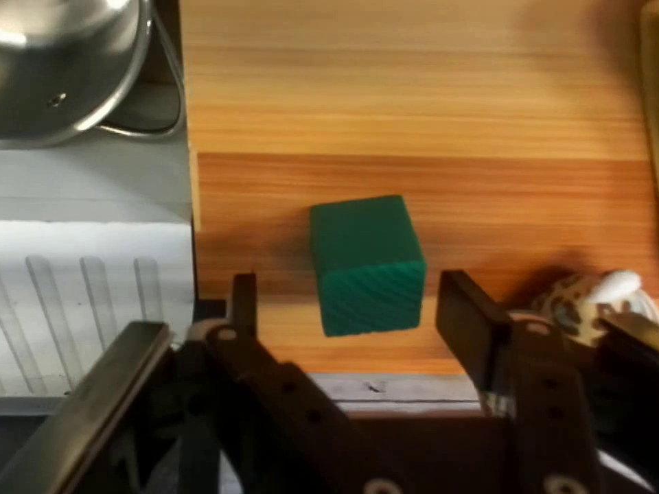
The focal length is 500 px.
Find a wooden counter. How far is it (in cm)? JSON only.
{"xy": [416, 82], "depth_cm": 12.9}
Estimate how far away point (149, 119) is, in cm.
19.4
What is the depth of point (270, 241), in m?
0.164
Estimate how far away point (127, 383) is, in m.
0.100
